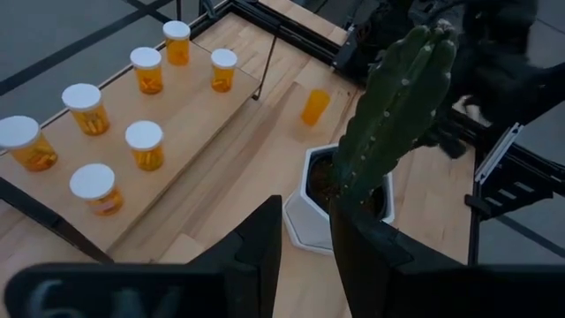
Question: Determine the lateral and vertical displacement of the end effector required to align it with the cactus in the gripper frame. Report lengths in metres. Roughly is fine.
Answer: right 0.09 metres, up 0.02 metres

Question: Tell me which way, left or right, the TCP should go for the white cap at pixel [20, 131].
Answer: left

Question: lateral delta fingertips to the shelf board at pixel [192, 110]
Report lengths in metres. Roughly is fine.
Answer: left 0.17 metres

Question: how far till the fingertips are even with the shelf board at pixel [192, 110]
Report lengths in metres. Roughly is fine.
Answer: about 0.40 metres

